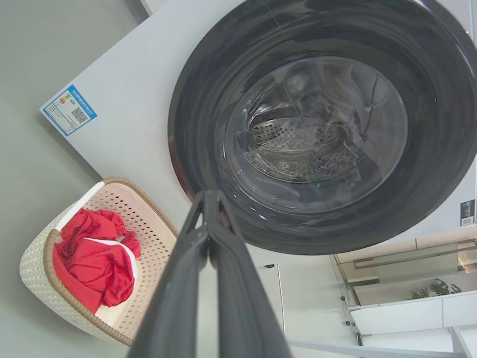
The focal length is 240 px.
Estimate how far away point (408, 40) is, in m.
0.304
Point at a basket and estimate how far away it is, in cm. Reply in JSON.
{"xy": [114, 195], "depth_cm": 48.9}
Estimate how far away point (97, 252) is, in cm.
44.1
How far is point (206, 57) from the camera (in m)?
0.375
